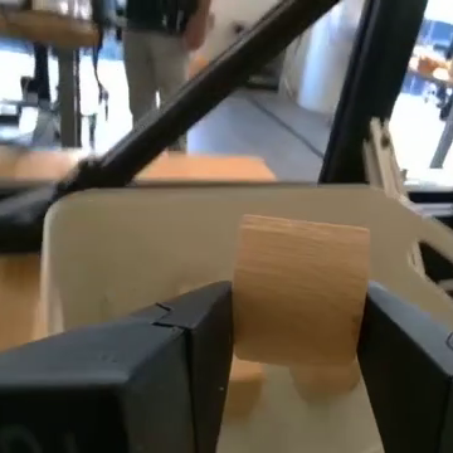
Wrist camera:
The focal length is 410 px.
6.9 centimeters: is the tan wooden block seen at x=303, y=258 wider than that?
no
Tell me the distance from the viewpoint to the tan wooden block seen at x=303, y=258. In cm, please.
9.6
